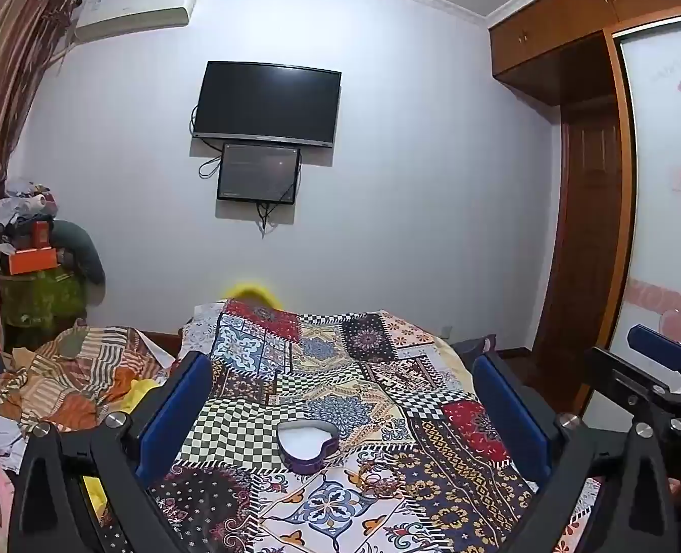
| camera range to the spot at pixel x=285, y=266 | 1.64 metres |
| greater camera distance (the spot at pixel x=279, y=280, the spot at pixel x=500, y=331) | the spot at pixel x=500, y=331 |
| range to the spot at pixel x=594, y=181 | 1.50 metres |
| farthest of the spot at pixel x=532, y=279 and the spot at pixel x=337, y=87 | the spot at pixel x=532, y=279 |
